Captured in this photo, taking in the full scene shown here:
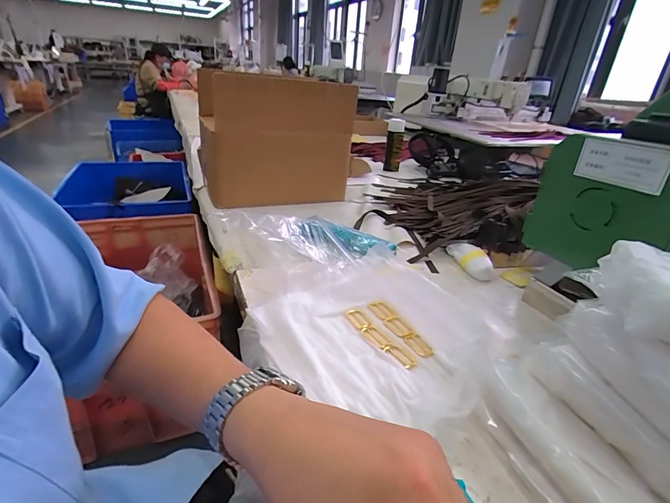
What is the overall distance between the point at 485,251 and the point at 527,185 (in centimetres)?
39.9

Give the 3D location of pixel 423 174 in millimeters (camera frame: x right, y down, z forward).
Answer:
(344, -299, 1427)

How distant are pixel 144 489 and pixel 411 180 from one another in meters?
1.196

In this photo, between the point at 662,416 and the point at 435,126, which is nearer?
the point at 662,416

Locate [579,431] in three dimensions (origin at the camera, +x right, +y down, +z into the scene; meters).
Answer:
(0.231, 0.170, 0.346)

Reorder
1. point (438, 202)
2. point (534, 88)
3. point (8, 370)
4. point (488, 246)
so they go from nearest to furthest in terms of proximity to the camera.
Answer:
point (8, 370), point (488, 246), point (438, 202), point (534, 88)

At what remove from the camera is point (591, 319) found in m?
0.306

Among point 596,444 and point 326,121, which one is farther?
point 326,121

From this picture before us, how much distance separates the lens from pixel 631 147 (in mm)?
364

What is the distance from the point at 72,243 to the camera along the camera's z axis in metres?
0.289

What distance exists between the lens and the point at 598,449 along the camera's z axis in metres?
0.333

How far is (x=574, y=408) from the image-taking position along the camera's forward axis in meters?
0.363

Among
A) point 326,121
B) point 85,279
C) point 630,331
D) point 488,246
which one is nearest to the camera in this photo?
point 630,331

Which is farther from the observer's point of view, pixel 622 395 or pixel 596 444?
pixel 596 444

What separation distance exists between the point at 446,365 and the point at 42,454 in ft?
1.407

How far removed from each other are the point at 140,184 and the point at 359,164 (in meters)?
1.833

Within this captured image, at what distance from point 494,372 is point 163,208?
5.835ft

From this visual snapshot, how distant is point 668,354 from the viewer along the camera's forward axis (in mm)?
261

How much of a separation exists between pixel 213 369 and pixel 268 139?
835 millimetres

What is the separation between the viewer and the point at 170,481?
416 mm

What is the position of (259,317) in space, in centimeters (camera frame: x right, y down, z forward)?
(-10.6, 9.3, 51.5)

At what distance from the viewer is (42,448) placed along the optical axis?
20.2 cm

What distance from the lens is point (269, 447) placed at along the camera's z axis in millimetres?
200
